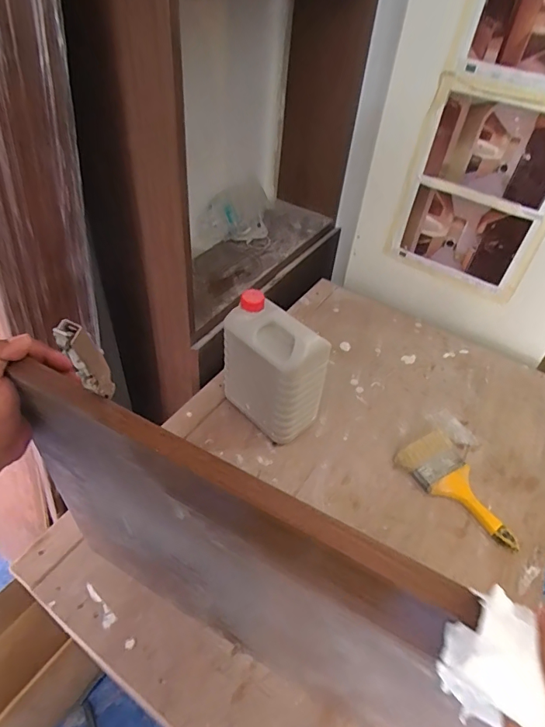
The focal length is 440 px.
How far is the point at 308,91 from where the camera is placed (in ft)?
4.094

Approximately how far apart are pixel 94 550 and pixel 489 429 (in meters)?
0.740

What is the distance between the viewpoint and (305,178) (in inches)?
56.72

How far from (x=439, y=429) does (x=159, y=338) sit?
0.639 m

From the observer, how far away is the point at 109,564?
0.642m

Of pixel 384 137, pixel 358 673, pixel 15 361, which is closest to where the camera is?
pixel 15 361

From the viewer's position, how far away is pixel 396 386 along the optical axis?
0.940 meters

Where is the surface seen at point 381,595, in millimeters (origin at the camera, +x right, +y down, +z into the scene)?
(73, 154, 294)

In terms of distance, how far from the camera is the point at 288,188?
1.445 meters

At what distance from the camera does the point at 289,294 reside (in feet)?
3.943

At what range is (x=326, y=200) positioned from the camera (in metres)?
1.499

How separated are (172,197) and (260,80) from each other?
625 mm

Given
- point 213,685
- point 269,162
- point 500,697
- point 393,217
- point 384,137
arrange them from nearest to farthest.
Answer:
point 500,697 < point 213,685 < point 384,137 < point 393,217 < point 269,162

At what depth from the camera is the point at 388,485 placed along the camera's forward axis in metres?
0.767

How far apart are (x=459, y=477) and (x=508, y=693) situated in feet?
1.899

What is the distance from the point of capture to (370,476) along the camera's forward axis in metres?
0.779

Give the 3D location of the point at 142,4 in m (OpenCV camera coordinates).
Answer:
(-0.169, -0.467, 0.574)

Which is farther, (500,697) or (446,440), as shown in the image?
(446,440)

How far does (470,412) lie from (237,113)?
95.4cm

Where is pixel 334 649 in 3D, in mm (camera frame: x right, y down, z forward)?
(58, 265, 409)

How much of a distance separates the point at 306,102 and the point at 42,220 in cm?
93.0

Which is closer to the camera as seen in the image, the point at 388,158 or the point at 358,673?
the point at 358,673

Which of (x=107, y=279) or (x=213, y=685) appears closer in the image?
(x=213, y=685)
